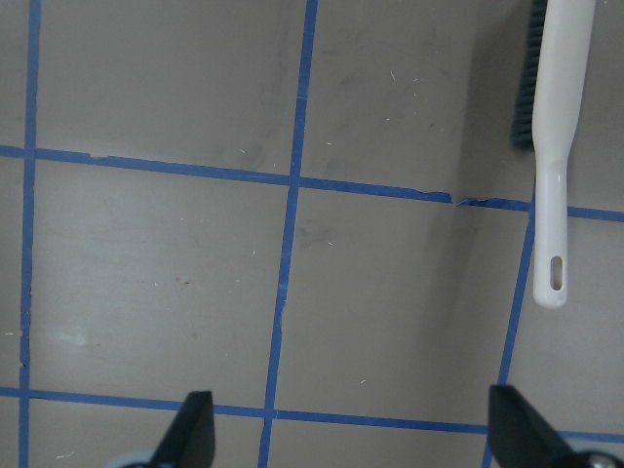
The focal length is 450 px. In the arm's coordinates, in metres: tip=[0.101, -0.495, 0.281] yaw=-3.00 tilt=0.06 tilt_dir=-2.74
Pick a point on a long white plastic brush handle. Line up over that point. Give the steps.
Long white plastic brush handle: at (564, 51)
Spot straight below the gripper: (313, 269)
Offset right in the image: about 0.206 m
Offset up in the image: about 0.183 m
Image right, in the arm's axes = (cos(yaw), sin(yaw)) = (cos(-3.00), sin(-3.00)) = (-0.990, -0.141)
Image up, in the arm's axes = (-sin(yaw), cos(yaw)) = (0.141, -0.990)
Move = offset right * image right + offset up * image up = 0.206 * (-0.990, -0.141) + 0.183 * (0.141, -0.990) = (-0.178, -0.210) m
Goal = tip + move = (0.101, -0.495) + (-0.178, -0.210) = (-0.077, -0.705) m
Length of the move = sqrt((-0.178)^2 + (-0.210)^2) = 0.275 m
Lined up to begin with (within 0.02 m)? 0.275 >= 0.02, so no
